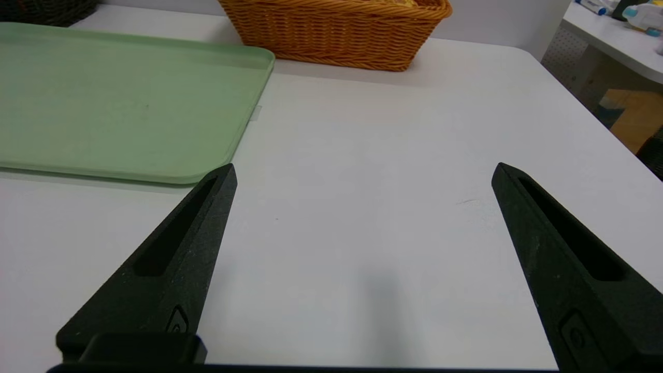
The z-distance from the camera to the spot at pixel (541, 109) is 16.2 in.
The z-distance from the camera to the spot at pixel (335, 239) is 9.3 in.
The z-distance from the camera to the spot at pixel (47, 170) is 10.1 in.
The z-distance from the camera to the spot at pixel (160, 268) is 3.2 in.
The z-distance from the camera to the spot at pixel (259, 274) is 8.3 in.
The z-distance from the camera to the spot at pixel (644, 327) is 2.4 in.
